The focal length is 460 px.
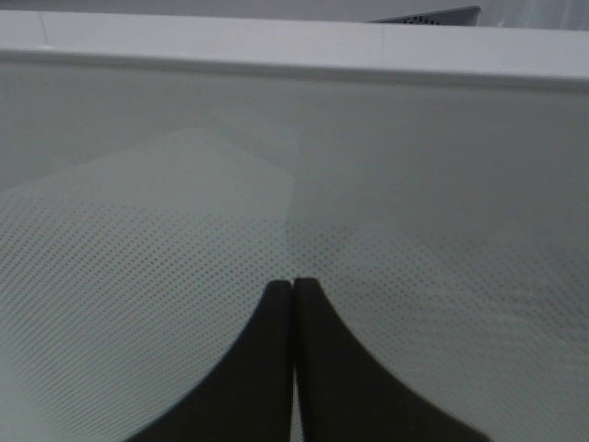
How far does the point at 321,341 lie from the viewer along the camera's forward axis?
0.288ft

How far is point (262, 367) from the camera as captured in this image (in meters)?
0.08

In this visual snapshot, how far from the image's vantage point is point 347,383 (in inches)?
2.90

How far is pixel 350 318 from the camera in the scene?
0.15 m

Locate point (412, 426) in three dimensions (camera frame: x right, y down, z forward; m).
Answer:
(0.015, 0.026, 0.061)

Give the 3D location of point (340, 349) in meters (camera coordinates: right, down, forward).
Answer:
(0.008, 0.023, 0.085)

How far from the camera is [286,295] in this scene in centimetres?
10.7

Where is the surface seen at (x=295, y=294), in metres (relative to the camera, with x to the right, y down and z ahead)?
(0.000, 0.017, 0.108)

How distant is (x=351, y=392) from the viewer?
0.233ft

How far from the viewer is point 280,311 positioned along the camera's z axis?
0.10 m

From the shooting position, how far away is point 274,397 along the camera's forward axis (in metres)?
0.07

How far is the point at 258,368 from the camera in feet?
0.26

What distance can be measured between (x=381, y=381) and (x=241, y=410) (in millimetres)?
23

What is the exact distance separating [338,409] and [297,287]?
0.155 ft
